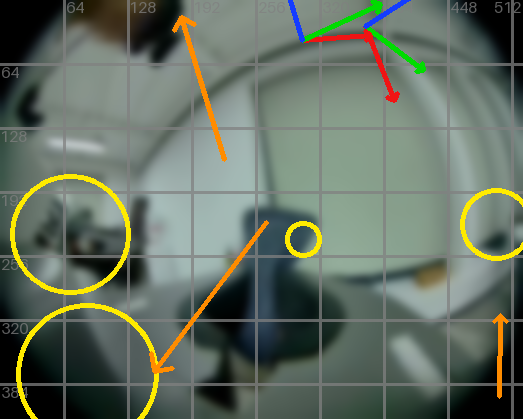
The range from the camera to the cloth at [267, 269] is 10cm.
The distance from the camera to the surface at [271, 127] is 102cm.
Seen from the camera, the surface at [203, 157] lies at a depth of 116cm.
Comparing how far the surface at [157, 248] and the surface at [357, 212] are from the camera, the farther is the surface at [157, 248].
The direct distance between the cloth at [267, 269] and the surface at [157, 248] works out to 198cm.
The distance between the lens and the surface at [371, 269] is 68cm.
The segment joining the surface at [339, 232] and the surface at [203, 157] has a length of 143cm.
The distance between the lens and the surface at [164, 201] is 157cm.
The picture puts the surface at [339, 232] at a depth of 81cm.
